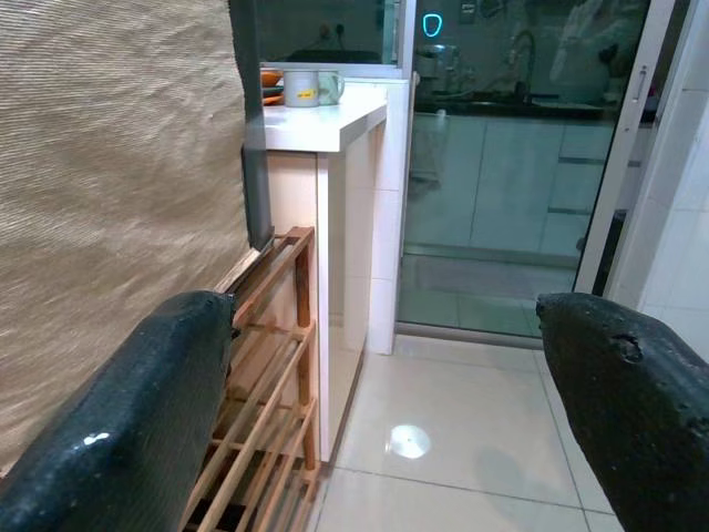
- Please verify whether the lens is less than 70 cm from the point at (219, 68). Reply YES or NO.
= YES
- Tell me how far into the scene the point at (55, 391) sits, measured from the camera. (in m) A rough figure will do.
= 0.27
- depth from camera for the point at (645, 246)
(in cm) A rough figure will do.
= 106
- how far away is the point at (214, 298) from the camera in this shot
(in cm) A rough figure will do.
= 9
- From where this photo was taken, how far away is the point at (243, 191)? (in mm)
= 497
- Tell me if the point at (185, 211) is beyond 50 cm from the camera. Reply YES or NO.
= NO
